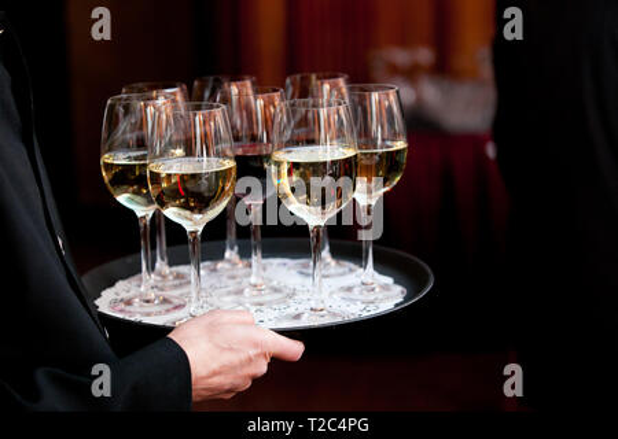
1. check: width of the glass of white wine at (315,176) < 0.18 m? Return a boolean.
true
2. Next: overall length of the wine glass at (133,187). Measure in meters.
approx. 0.21 m
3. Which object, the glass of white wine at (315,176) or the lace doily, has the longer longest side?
the lace doily
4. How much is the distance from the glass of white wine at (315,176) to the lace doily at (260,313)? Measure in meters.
approx. 0.15 m
